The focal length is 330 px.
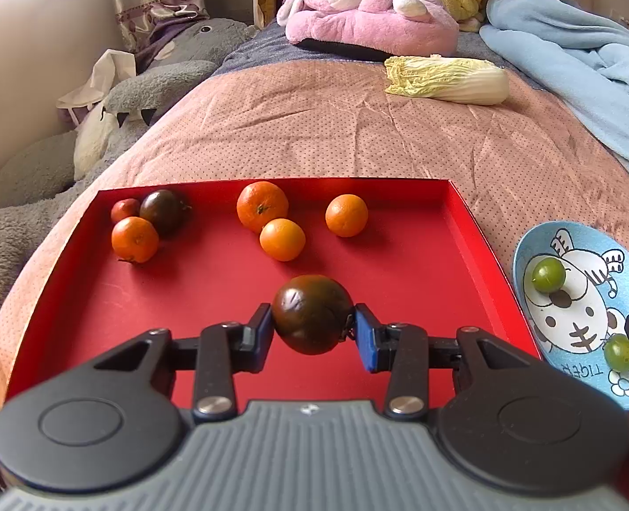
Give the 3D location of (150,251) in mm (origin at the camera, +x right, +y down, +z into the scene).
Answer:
(-126, -1, 232)

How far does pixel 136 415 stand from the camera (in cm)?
5.5

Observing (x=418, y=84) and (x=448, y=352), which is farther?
(x=418, y=84)

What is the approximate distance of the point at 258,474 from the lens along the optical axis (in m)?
0.046

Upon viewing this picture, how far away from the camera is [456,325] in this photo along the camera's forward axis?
0.707ft

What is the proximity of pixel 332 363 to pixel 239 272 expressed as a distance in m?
0.098

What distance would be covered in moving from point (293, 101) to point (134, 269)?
0.319 metres

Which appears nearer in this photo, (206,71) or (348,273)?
(348,273)

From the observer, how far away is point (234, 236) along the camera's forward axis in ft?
0.867

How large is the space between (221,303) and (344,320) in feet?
0.388

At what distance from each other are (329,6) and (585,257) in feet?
2.096

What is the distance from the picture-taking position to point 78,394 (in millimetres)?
56

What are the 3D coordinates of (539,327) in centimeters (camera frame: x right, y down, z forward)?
(18.0, 6.2, 21.4)

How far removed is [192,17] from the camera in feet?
3.395

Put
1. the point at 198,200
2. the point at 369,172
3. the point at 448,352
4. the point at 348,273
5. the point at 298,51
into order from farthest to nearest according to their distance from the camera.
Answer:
1. the point at 298,51
2. the point at 369,172
3. the point at 198,200
4. the point at 348,273
5. the point at 448,352

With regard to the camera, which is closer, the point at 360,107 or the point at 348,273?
the point at 348,273

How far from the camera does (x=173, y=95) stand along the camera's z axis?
0.723 metres

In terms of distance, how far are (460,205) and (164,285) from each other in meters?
0.249

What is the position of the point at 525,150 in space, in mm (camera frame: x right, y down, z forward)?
(291, -138, 365)

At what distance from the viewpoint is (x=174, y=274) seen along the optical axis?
0.237m

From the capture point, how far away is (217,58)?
3.241ft

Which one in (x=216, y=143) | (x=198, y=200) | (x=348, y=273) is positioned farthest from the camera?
(x=216, y=143)

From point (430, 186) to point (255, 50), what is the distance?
614 mm
